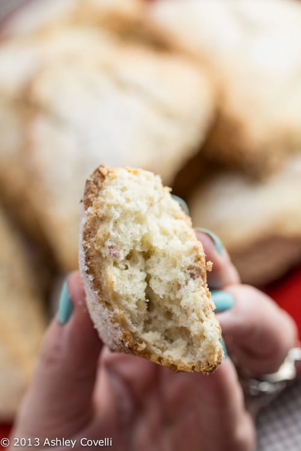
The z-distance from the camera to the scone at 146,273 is 0.23 m.
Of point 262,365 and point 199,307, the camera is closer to point 199,307.
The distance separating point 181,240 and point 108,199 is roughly 0.03 m.
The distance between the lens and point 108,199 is 0.23 m.
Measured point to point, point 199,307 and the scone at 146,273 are 0.02 m apart.
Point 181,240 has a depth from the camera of 0.23 m.
